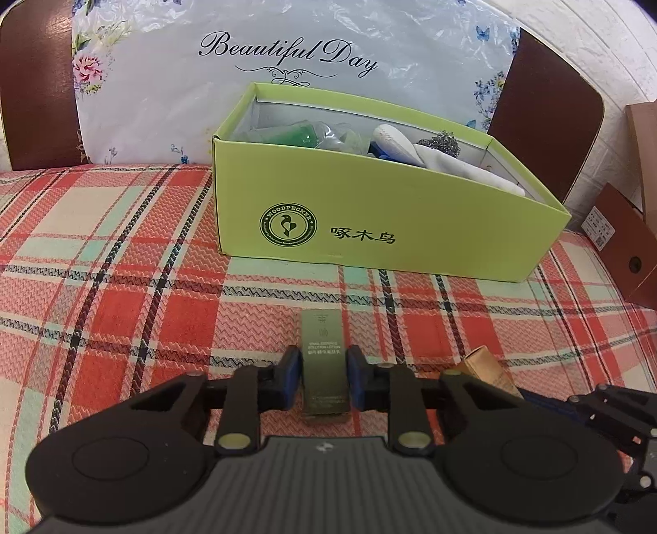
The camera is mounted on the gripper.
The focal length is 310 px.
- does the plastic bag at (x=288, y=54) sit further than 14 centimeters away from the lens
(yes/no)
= Yes.
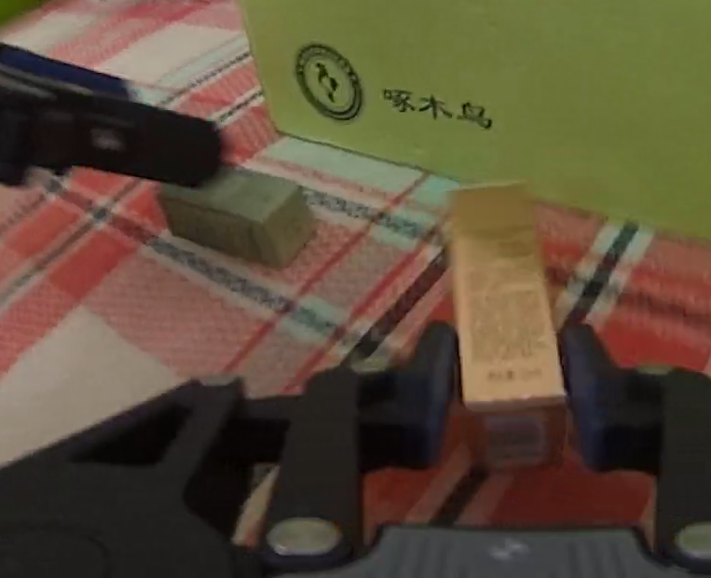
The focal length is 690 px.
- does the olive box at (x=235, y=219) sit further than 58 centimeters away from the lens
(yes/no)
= No.
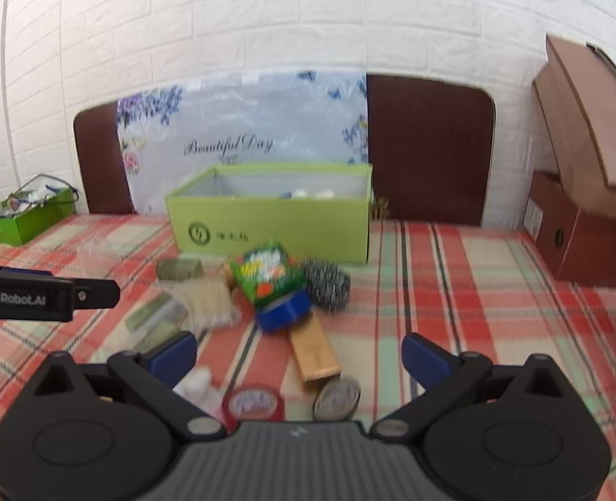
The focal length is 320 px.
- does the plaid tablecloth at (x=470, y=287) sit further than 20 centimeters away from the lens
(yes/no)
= Yes.
